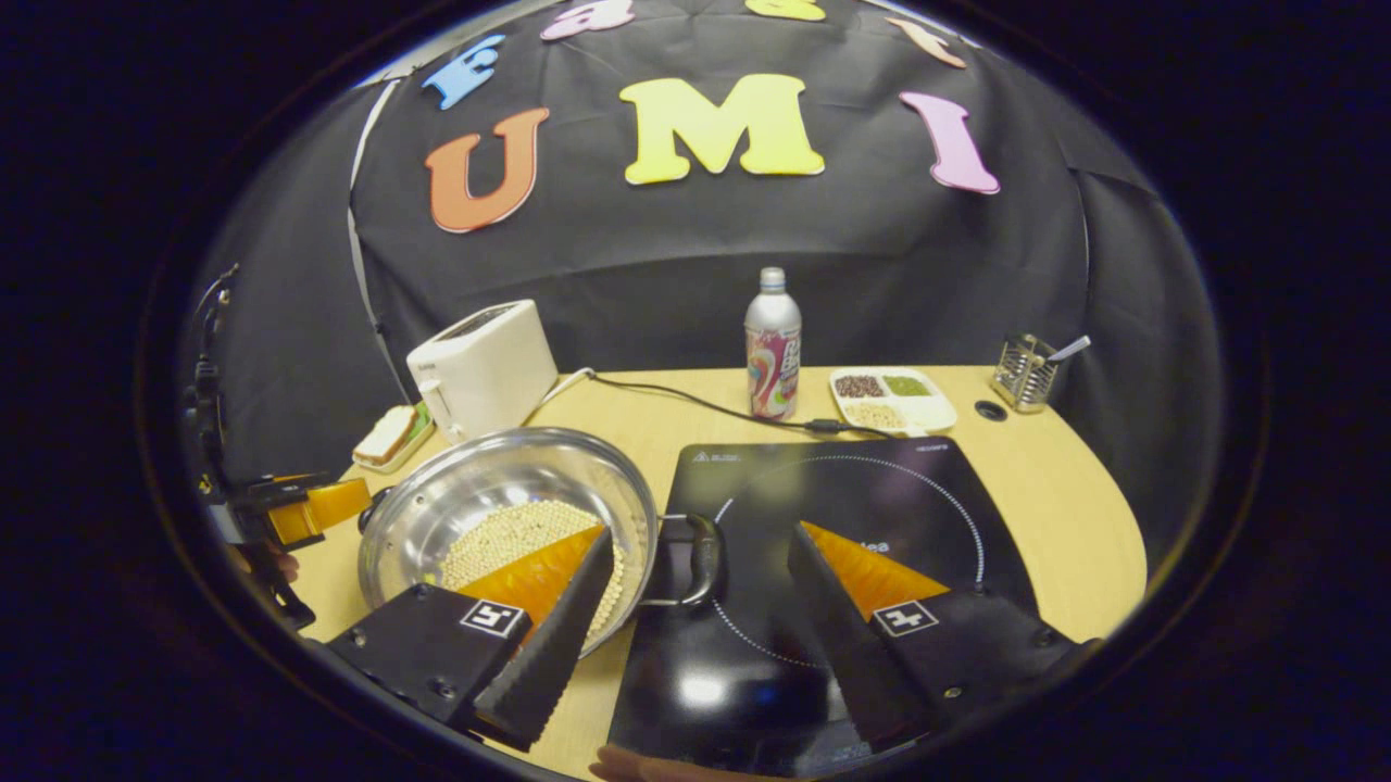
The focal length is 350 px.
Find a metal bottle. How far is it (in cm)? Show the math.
Position in the image: (774, 345)
Edge pixels: (746, 344), (801, 344)
Apparent span = 801 - 746 = 55 px
Actual span ≈ 6.4 cm
Distance = focal length * actual span / apparent span = 350 * 6.4 / 55 = 40.7 cm
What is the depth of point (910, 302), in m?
0.567
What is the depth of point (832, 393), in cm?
47.0
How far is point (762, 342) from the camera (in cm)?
38.5
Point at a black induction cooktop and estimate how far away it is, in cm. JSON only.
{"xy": [925, 488], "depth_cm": 24.3}
